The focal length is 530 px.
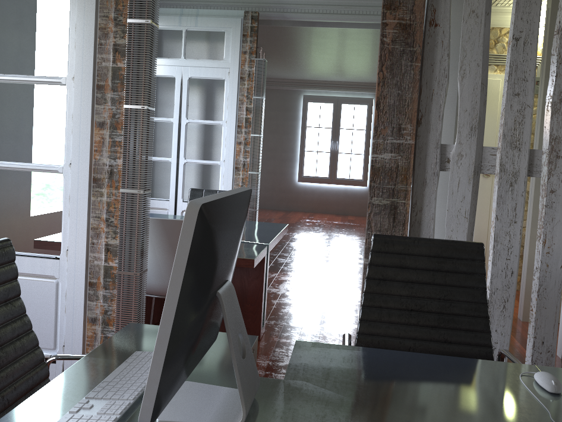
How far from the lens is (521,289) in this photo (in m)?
4.60

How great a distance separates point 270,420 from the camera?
1.16 meters

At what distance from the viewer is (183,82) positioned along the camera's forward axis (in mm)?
5619

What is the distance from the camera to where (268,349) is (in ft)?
11.7

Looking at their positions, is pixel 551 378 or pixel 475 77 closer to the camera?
pixel 551 378

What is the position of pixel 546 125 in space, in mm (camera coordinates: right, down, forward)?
(1126, -362, 2207)

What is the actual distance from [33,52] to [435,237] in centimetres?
217

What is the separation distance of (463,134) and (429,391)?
1.26 metres

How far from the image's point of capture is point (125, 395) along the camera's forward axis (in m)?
1.20

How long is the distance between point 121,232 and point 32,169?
56 cm

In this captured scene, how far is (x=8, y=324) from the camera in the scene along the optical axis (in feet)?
4.79

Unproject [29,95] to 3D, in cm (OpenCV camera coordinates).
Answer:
(-124, -57, 259)

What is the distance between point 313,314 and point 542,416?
3.20 metres

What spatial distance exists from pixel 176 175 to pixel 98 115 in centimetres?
323

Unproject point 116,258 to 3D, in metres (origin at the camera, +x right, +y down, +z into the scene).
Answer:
(-0.80, 0.23, 2.57)

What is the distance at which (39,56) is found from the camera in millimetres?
2561

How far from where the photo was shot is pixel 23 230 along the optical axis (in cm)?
266

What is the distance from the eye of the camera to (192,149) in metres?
6.04

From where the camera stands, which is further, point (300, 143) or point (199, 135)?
point (300, 143)

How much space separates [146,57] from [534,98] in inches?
177

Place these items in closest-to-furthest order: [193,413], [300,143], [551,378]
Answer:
1. [193,413]
2. [551,378]
3. [300,143]

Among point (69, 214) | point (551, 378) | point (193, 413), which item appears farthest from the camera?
point (69, 214)
